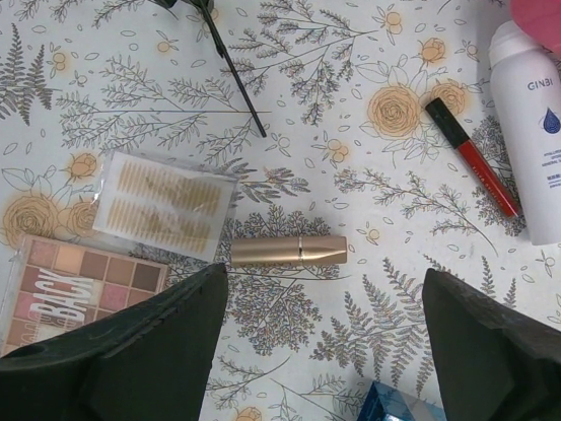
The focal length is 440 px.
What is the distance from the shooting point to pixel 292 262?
0.300 metres

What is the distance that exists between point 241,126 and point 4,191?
0.180 meters

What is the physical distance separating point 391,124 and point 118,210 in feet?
0.688

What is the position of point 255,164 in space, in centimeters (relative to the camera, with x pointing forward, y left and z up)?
(32.7, 1.8, 3.3)

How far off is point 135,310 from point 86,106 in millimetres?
280

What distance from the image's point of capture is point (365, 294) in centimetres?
31.0

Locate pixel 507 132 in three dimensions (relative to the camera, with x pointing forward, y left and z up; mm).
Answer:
(286, -156, 54)

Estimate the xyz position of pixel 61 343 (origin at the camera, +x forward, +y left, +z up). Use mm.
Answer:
(87, 42, -25)

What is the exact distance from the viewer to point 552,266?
0.299 m

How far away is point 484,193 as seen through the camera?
30.8 cm

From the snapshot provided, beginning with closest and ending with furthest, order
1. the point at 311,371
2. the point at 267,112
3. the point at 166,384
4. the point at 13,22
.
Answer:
the point at 166,384, the point at 311,371, the point at 267,112, the point at 13,22

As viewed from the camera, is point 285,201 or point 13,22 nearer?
point 285,201

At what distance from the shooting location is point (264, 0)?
0.338 meters

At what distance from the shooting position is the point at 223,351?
316mm

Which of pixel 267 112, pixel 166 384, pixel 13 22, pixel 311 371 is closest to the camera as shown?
pixel 166 384

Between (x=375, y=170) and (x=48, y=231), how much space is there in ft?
0.800

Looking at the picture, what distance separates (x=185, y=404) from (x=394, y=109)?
0.266 m

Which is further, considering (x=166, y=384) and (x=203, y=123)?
(x=203, y=123)

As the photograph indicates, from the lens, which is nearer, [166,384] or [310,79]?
[166,384]

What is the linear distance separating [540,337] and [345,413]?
9.94 inches

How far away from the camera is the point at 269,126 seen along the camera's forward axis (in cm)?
32.8

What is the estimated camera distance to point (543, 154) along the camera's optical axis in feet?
0.876

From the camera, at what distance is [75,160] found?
340 mm
